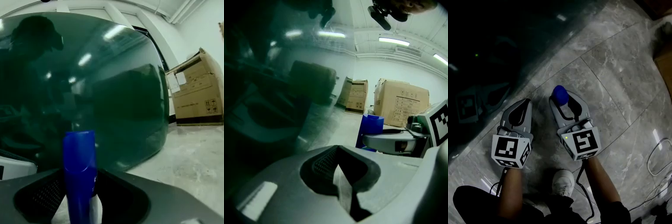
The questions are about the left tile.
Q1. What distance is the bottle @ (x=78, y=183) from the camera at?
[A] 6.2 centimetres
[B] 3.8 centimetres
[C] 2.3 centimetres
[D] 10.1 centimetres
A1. A

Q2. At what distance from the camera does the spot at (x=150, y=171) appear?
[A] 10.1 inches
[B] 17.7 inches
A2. A

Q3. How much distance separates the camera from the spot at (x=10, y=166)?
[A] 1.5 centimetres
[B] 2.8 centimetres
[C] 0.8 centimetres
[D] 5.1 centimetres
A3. D

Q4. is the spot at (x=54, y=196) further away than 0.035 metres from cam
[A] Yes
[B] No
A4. A

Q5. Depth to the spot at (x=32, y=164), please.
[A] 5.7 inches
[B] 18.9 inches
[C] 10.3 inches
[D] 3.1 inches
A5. D

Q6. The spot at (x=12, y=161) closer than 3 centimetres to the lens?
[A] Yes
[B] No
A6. B

